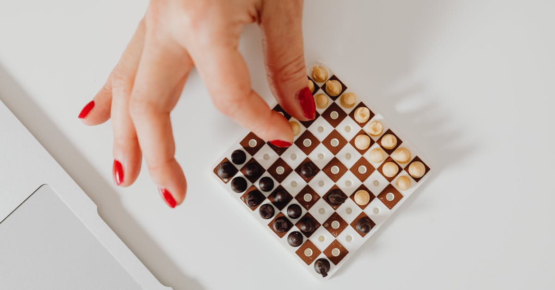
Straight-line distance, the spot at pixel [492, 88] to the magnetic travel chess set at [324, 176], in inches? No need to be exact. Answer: 4 inches
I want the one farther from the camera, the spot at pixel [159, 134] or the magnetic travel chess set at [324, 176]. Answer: the magnetic travel chess set at [324, 176]
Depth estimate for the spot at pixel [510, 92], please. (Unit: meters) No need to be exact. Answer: 0.31 meters
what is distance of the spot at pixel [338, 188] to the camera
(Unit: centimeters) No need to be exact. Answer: 31 centimeters
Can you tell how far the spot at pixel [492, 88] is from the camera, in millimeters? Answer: 310 millimeters
